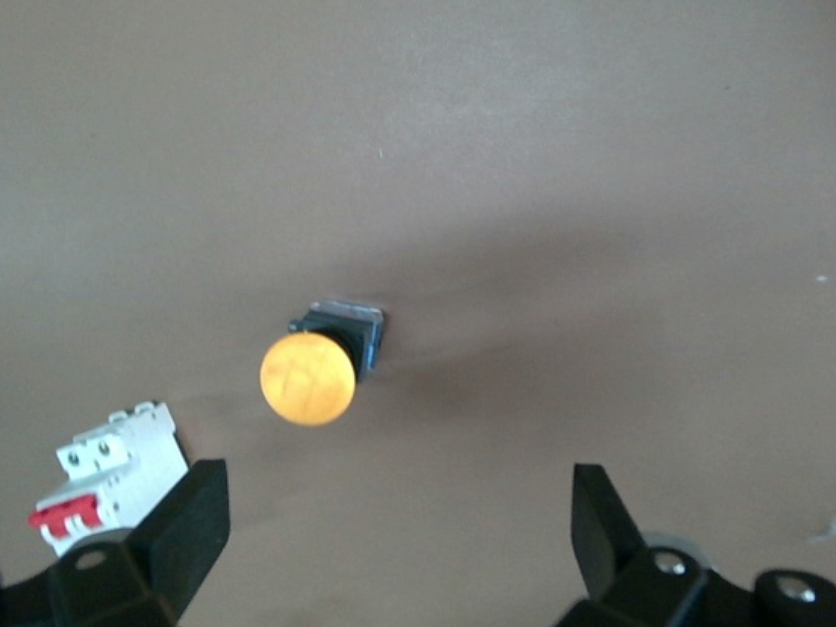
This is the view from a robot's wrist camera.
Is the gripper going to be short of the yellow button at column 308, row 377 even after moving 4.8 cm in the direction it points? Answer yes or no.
yes
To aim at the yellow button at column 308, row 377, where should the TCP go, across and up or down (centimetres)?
4.4 to the left, 0.6 up
